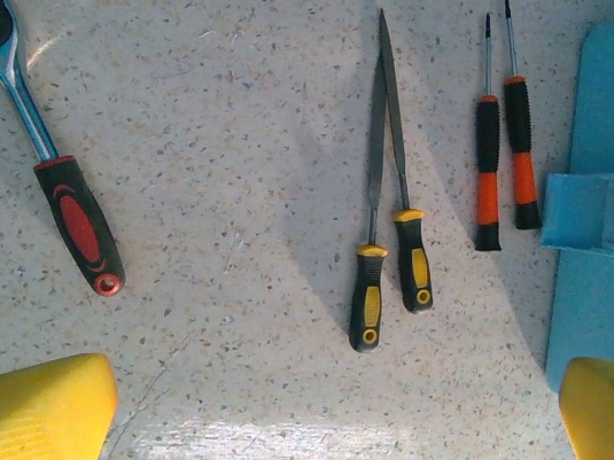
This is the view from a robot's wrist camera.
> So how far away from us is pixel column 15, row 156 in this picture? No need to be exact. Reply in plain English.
Maybe 21 cm.
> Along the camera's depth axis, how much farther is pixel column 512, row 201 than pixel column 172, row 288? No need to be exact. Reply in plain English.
Estimated 5 cm.
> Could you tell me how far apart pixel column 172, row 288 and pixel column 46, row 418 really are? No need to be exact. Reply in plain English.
My estimate is 16 cm.
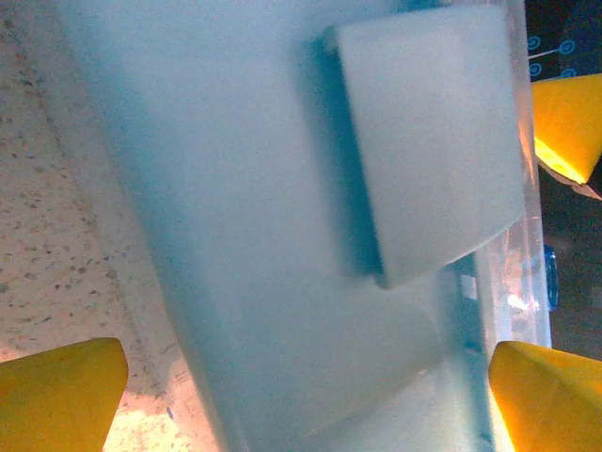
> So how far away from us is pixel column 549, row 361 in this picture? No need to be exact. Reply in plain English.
Maybe 8 cm.
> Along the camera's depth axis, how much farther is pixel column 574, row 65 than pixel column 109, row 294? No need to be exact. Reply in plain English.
Estimated 32 cm.
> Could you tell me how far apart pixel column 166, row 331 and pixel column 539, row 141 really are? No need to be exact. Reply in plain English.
My estimate is 22 cm.
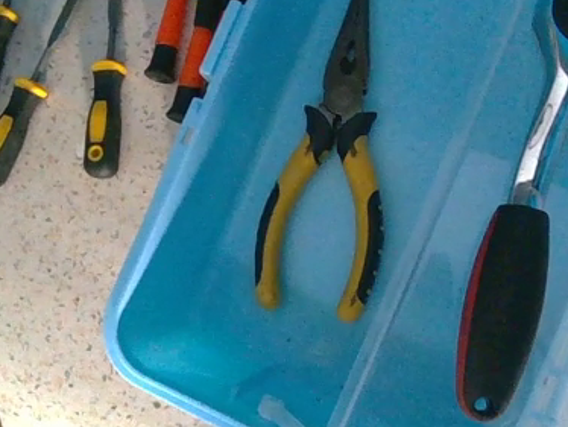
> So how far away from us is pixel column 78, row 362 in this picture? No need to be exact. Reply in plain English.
Maybe 30 cm.
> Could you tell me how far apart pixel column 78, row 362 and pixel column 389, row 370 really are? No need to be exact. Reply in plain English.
My estimate is 16 cm.
